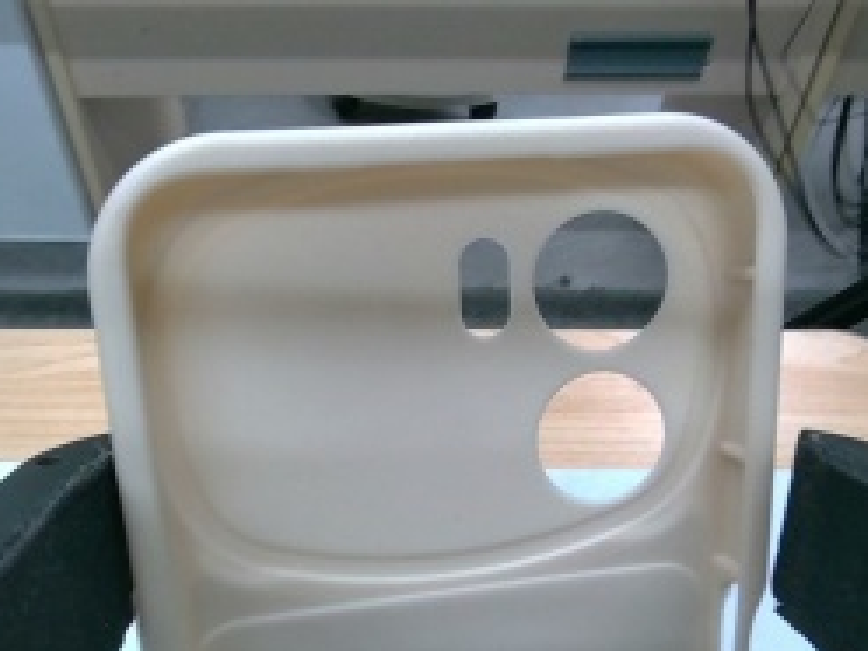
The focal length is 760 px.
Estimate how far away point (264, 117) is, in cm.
184.6
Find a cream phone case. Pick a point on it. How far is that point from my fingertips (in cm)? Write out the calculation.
Where the fingertips would meet: pixel (453, 463), depth ≈ 11.2 cm
Cream phone case: pixel (442, 526), depth ≈ 8.8 cm
Forward = object depth − fingertip depth = 8.8 − 11.2 = -2.4 cm
Right of the fingertips ≈ -0.3 cm
Down from the fingertips ≈ 0.6 cm
Total distance = √(forward² + right² + down²) = √((-2.4)² + (-0.3)² + 0.6²) = 2.5 cm
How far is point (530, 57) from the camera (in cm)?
115.6
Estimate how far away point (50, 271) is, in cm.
142.0
